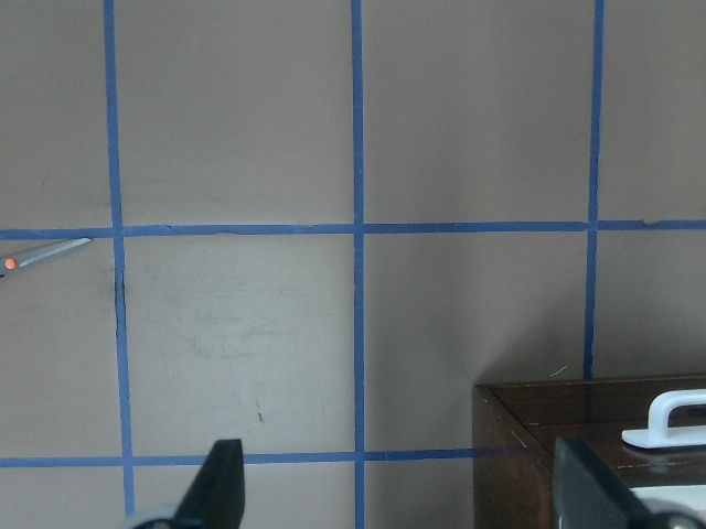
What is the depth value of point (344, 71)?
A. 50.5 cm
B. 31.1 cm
A.
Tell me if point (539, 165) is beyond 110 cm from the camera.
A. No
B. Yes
A.
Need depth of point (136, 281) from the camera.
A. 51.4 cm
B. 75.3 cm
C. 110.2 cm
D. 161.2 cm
A.
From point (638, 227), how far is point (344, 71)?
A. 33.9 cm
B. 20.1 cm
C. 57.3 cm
A.
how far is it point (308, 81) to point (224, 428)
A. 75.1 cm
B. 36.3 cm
B.
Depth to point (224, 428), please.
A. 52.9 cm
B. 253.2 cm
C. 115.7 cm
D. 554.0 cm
A.
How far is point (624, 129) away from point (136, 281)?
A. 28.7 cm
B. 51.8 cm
B.
